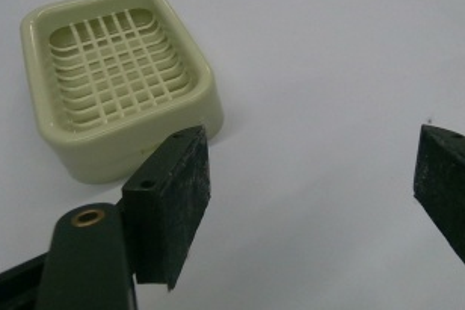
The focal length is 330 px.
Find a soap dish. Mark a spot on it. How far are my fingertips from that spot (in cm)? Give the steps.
Where the fingertips would meet: pixel (305, 150), depth ≈ 11.4 cm
Soap dish: pixel (121, 74), depth ≈ 18.9 cm
Ahead = object depth - fingertip depth = 18.9 - 11.4 = 7.5 cm
Right of the fingertips ≈ -10.0 cm
Down from the fingertips ≈ -3.9 cm
Straight-line distance = √(ahead² + right² + down²) = √(7.5² + (-10.0)² + (-3.9)²) = 13.1 cm
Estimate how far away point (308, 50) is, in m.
0.235
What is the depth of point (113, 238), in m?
0.060
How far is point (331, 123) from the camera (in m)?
0.194
